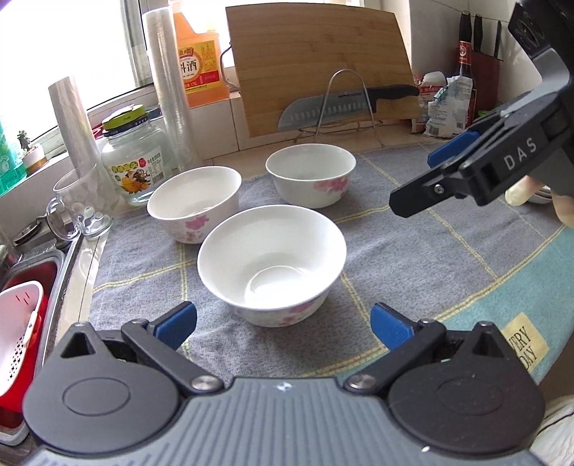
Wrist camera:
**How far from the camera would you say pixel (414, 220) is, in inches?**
It's roughly 11.4 in from the lens.

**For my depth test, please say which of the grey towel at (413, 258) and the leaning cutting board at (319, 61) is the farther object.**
My answer is the leaning cutting board.

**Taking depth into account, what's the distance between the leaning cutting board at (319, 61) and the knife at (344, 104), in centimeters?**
Approximately 9.0 cm.

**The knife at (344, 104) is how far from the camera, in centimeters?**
40.9 cm or so.

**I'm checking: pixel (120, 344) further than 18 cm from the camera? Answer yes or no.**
No

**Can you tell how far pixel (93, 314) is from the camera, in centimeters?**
Approximately 21.8 cm.

